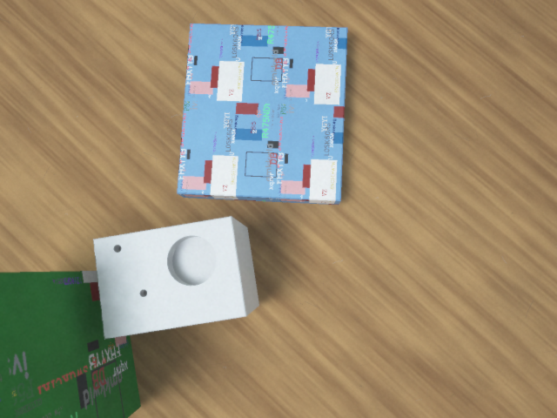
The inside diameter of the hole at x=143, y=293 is 0.4 centimetres.
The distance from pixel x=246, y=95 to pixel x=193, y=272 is 13.1 centimetres.
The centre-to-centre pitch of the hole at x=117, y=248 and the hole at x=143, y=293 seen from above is 2.9 centimetres.
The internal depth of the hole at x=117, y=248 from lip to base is 0.8 centimetres.
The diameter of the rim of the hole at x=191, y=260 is 2.8 centimetres.
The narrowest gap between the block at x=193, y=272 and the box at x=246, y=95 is 1.9 centimetres.
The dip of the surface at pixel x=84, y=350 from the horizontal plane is 90 degrees.
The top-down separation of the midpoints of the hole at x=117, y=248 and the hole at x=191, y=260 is 4.2 centimetres.
